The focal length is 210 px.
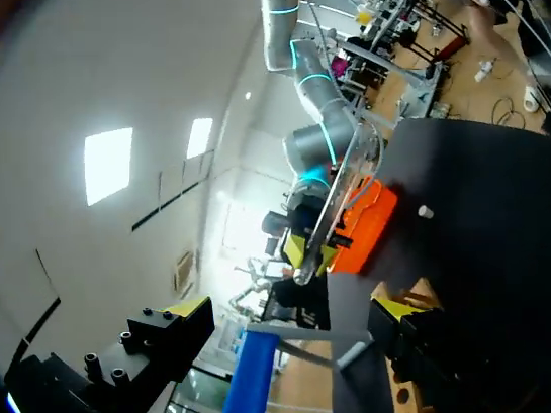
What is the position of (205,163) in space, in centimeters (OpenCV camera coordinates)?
(-128.7, -81.0, 376.9)

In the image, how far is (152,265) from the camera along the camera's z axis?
278.8 centimetres

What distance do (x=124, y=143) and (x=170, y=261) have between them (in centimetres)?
242.4

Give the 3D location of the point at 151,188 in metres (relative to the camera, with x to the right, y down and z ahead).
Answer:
(-1.549, -0.249, 2.353)

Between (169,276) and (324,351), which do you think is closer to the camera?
(324,351)

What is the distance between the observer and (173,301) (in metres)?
3.849

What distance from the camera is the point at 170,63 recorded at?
67.07 inches

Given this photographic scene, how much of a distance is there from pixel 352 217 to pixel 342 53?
17.177 ft

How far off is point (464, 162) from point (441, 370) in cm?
40.0

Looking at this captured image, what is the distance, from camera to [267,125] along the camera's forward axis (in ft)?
16.677

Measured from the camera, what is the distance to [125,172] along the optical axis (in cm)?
174.1

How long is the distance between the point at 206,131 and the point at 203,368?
18.461 feet

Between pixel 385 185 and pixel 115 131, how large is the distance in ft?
6.577

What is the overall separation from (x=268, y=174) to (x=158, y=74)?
403.1 centimetres

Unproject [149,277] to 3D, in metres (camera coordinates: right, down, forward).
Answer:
(-1.959, 1.038, 2.756)

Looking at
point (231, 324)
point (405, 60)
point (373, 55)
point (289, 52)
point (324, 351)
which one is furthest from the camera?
point (231, 324)

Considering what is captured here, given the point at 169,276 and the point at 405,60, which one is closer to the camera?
the point at 405,60

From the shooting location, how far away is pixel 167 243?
317.3cm

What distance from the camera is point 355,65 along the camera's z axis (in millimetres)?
3636

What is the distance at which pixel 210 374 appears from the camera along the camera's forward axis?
13.883ft

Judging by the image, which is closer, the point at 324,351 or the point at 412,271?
the point at 412,271

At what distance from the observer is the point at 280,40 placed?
1.645 ft

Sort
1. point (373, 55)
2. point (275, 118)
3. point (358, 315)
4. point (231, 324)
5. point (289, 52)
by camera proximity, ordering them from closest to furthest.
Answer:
1. point (358, 315)
2. point (289, 52)
3. point (373, 55)
4. point (231, 324)
5. point (275, 118)
